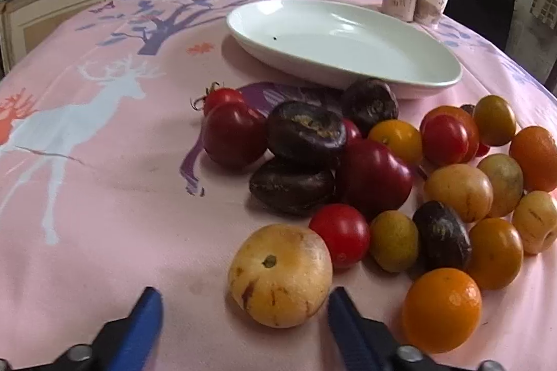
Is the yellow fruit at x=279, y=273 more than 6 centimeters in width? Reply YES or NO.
NO

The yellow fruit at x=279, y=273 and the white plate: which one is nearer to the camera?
the yellow fruit

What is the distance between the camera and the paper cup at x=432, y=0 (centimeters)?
38.5 centimeters

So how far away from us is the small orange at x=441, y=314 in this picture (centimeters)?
9.4 centimeters

